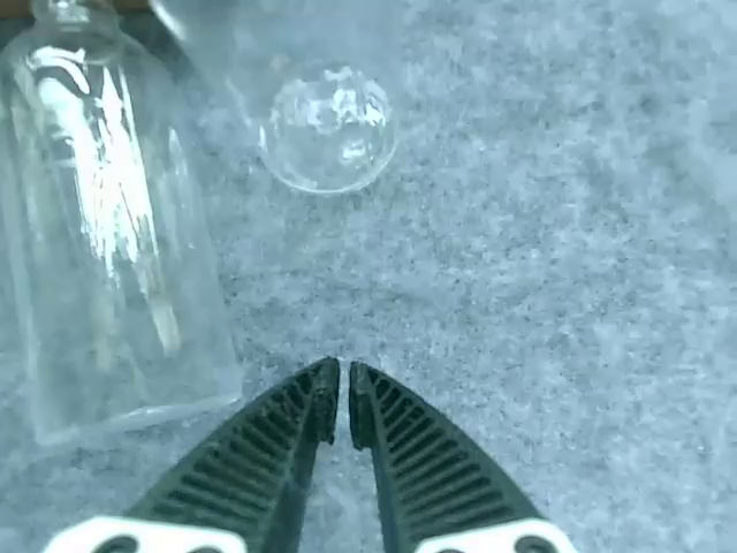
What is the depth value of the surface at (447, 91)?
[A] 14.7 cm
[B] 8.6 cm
[A] 14.7 cm
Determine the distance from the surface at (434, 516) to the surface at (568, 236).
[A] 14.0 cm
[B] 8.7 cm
[B] 8.7 cm
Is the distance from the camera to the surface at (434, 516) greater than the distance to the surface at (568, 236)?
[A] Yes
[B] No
[B] No
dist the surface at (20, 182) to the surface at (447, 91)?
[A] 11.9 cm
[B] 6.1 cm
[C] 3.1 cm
[A] 11.9 cm
